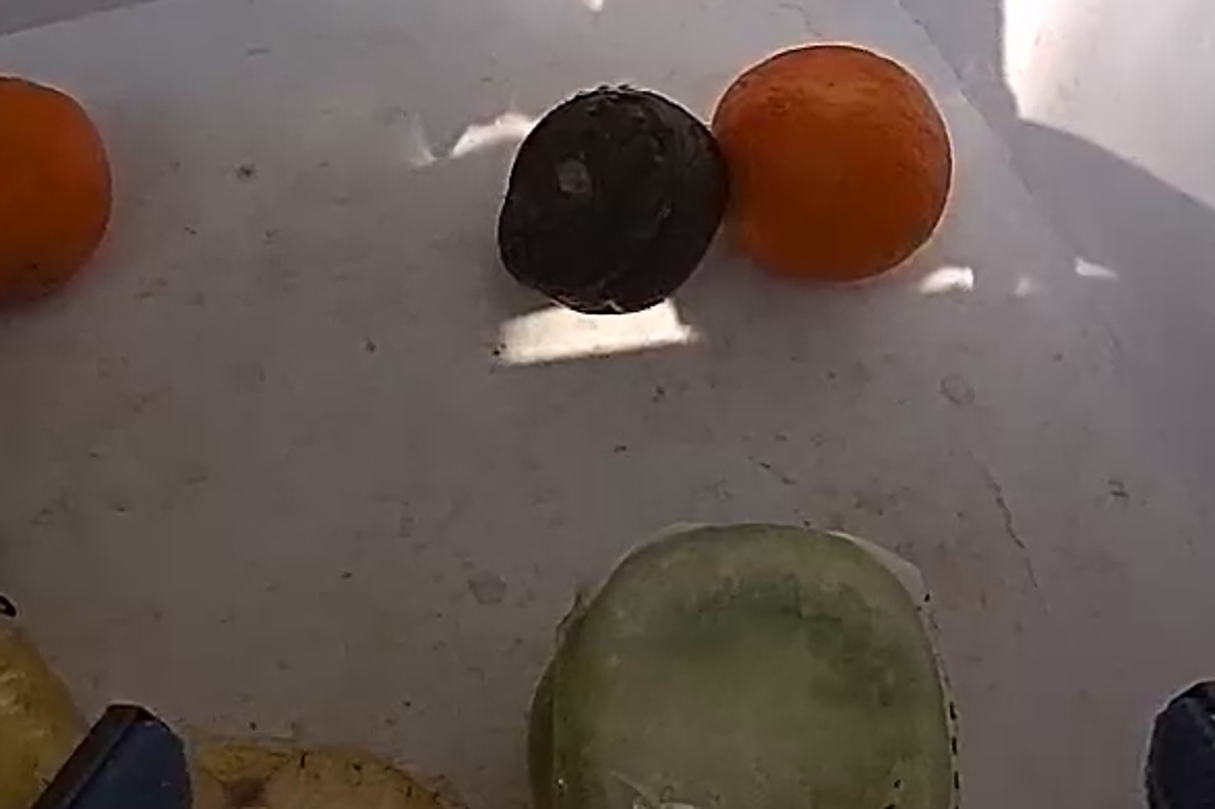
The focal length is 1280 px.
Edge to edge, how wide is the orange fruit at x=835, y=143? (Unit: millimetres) 39 millimetres
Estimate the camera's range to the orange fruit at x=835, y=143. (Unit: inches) 8.5 inches
